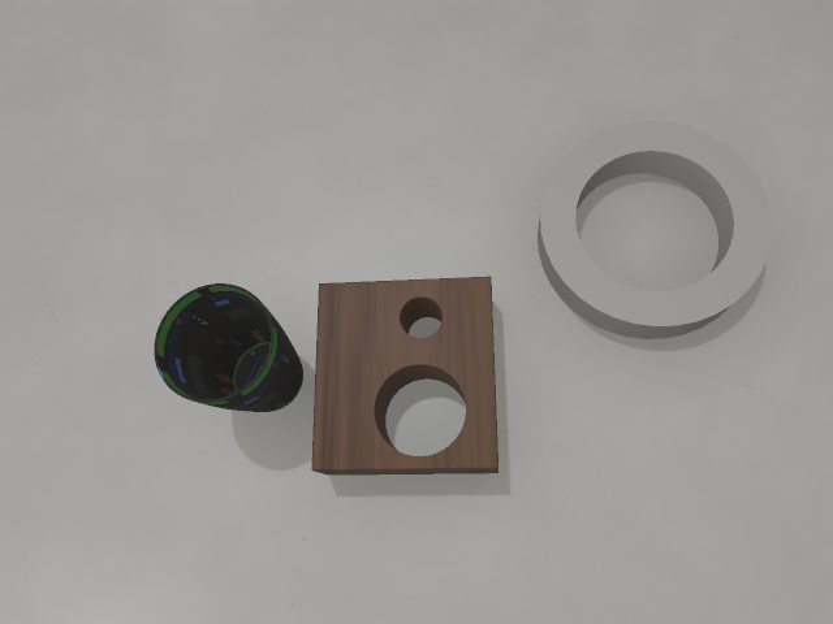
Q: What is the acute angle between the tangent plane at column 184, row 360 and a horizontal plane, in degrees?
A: 85
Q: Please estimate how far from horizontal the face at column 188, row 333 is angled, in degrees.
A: 86
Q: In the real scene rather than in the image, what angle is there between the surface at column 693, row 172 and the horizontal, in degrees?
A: 90
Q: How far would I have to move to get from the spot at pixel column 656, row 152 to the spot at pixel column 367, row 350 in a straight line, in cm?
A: 18.0
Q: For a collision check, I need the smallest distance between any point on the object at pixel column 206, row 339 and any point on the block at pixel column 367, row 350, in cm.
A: 1.1
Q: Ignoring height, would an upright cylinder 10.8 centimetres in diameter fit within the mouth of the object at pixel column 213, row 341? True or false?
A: False
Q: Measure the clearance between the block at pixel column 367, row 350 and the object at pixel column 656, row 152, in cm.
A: 3.1
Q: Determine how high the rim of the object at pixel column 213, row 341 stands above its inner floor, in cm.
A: 7.4
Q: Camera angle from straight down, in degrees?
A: 18
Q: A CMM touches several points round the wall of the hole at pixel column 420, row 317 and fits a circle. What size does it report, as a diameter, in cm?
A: 2.1
